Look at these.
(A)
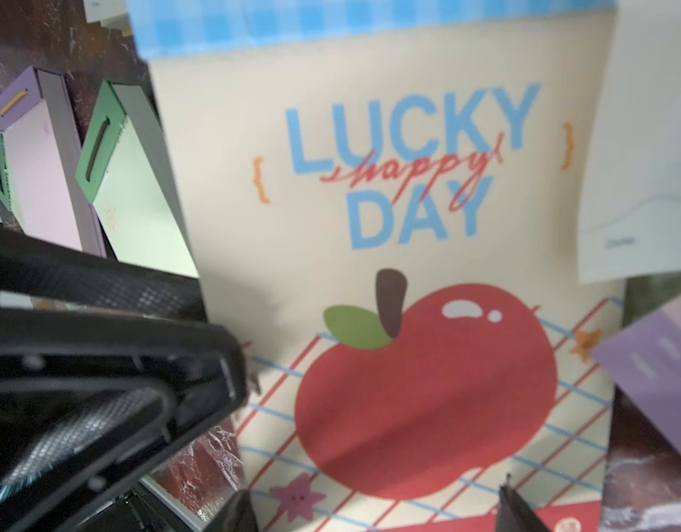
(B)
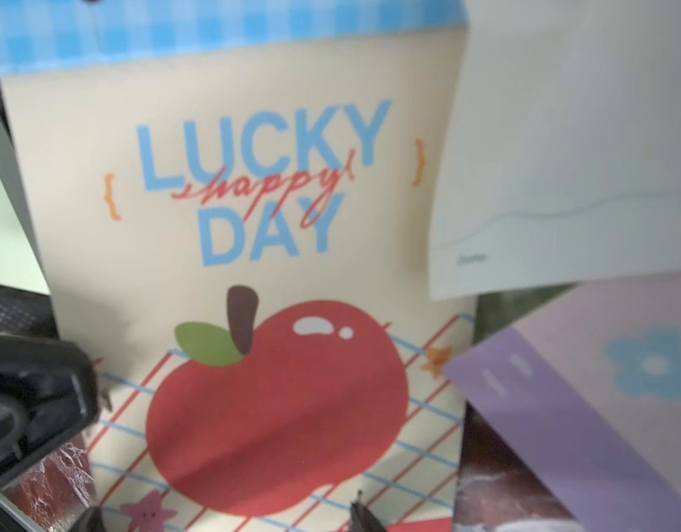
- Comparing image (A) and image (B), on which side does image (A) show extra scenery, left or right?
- left
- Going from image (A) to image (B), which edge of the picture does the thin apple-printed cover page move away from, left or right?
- right
